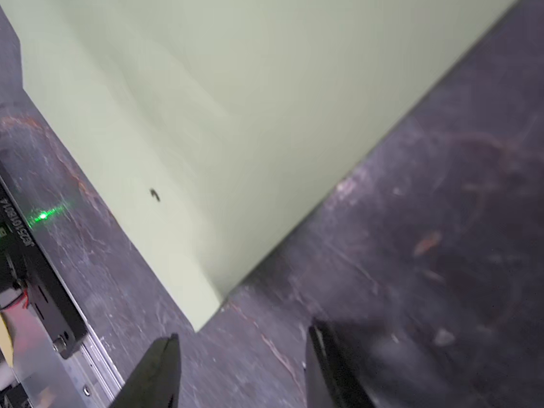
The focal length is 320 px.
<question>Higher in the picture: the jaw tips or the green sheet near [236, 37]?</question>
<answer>the green sheet near [236, 37]</answer>
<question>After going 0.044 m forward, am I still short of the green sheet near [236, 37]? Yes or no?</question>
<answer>no</answer>
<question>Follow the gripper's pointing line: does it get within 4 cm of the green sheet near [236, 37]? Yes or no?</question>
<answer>no</answer>
